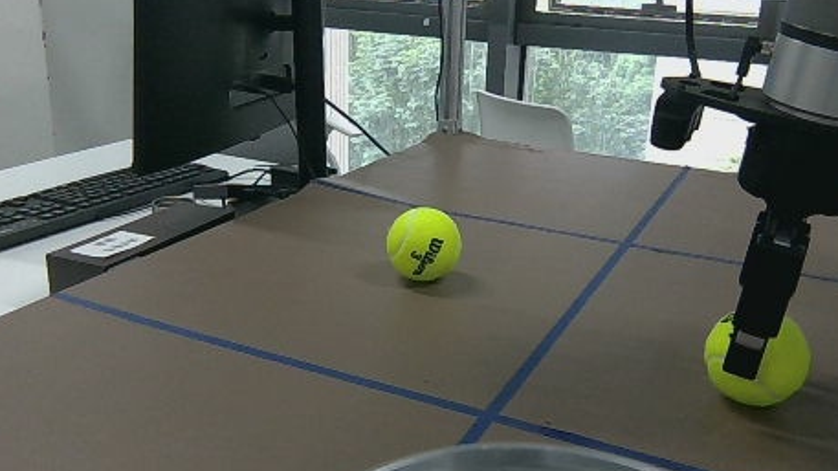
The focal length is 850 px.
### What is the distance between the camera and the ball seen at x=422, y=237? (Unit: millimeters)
756mm

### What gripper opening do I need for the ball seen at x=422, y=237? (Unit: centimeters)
6.6cm

